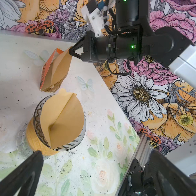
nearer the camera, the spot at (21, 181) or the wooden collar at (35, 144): spot at (21, 181)
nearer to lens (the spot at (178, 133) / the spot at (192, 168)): spot at (192, 168)
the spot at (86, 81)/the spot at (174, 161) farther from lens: spot at (86, 81)
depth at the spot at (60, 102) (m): 0.237
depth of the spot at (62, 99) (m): 0.238
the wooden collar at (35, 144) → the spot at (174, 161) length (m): 0.372
